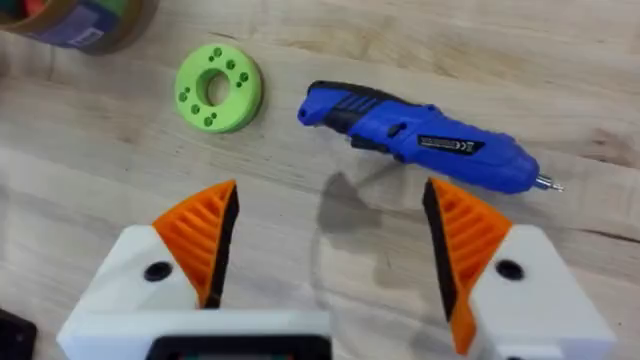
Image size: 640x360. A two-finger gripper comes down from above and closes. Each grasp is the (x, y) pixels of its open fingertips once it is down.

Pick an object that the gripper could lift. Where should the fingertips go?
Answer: [[393, 173], [420, 91]]

